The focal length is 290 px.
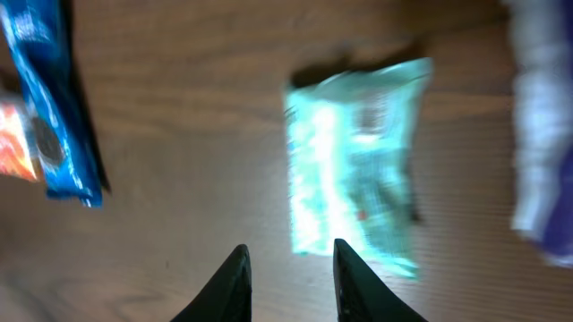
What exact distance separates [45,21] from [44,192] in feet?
0.612

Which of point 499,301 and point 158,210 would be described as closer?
point 499,301

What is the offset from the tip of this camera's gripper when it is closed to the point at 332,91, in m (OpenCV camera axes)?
(0.027, -0.072, 0.064)

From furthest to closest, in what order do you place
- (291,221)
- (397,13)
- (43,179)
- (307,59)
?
(43,179)
(291,221)
(307,59)
(397,13)

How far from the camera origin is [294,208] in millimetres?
214

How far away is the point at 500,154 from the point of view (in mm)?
158

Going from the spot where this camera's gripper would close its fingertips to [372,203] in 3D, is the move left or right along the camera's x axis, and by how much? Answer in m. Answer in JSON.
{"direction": "right", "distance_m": 0.053}

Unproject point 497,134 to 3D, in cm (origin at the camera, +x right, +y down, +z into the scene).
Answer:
(11.5, -1.4, 15.5)

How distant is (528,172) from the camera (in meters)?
0.157

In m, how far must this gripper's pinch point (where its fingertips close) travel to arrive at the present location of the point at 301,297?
0.164

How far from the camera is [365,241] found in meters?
0.179

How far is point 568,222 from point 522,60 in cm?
9.4

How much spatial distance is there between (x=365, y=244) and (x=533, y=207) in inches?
3.74

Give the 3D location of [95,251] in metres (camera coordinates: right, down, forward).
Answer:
(-0.208, 0.102, 0.318)

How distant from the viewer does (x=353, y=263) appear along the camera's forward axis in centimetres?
7.6

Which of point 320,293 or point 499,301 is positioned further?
point 320,293

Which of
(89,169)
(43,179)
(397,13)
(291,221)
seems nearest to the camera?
(397,13)

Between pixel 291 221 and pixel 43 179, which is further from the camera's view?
pixel 43 179

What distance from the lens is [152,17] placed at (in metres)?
0.196

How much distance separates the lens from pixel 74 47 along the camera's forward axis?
22.9 centimetres

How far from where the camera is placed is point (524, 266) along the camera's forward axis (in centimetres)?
17.2

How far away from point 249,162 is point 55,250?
302 mm

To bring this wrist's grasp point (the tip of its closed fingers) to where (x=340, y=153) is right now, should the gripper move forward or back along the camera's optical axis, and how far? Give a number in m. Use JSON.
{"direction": "forward", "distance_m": 0.070}

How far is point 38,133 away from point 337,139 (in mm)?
250

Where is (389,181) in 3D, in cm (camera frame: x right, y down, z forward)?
(6.3, 1.3, 17.2)

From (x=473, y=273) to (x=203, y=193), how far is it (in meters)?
0.197

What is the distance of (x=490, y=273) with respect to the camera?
17.9cm
